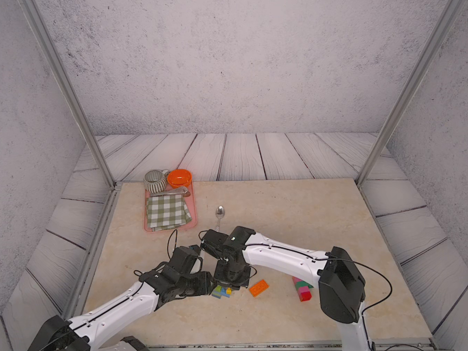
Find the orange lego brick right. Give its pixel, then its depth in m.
(258, 288), 0.903 m
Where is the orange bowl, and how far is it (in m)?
(177, 178), 1.207 m
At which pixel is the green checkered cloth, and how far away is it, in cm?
(168, 210), 111.8 cm
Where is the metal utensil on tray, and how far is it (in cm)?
(182, 191), 113.9 cm
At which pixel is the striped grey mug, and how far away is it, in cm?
(155, 182), 113.7 cm
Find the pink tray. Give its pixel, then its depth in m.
(190, 200), 1.157 m
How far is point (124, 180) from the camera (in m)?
1.27
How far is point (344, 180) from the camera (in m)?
1.25
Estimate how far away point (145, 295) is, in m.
0.56
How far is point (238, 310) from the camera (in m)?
0.86
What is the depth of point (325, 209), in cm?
113.0
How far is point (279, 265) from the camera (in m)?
0.55
